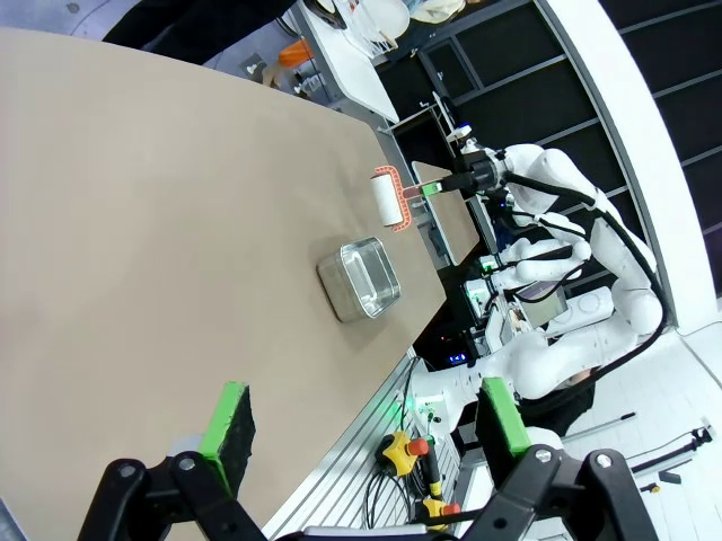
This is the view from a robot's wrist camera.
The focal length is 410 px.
What depth would a depth sensor at the camera report for pixel (661,192)? about 3.25 metres
Based on this photo, what's the distance between pixel (19,429) and pixel (466,371)? about 1.03 metres
what depth is pixel (510,97) at about 3.64 metres
Of pixel (310,405) and pixel (19,429), is the latter farther from the camera? (Y/N) N
